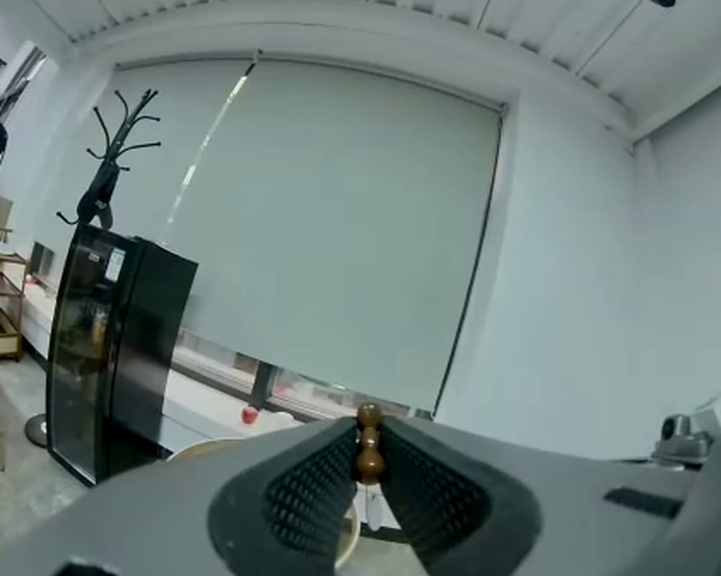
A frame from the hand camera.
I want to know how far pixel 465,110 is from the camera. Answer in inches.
56.9 in

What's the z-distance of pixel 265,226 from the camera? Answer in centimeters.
134.7 cm

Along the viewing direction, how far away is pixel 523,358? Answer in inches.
41.5 in

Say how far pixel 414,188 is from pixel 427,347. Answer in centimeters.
87.2 cm

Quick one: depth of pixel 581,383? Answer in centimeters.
103.1 cm

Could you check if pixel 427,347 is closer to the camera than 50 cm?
Nope

